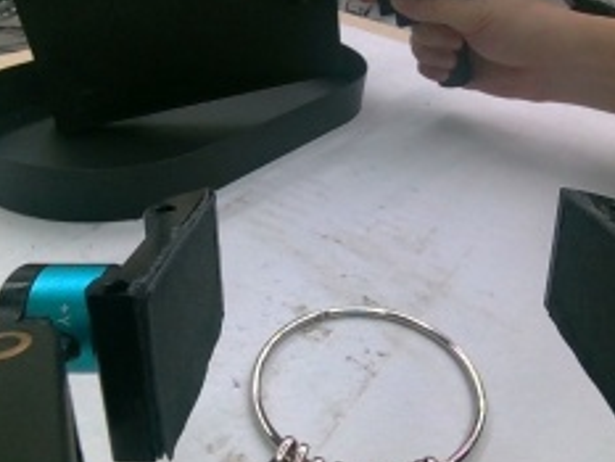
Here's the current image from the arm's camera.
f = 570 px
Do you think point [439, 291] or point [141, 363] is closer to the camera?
point [141, 363]
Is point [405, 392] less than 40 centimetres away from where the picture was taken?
yes
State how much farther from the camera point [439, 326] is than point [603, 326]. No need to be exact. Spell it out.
sixteen centimetres
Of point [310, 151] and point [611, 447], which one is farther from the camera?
point [310, 151]
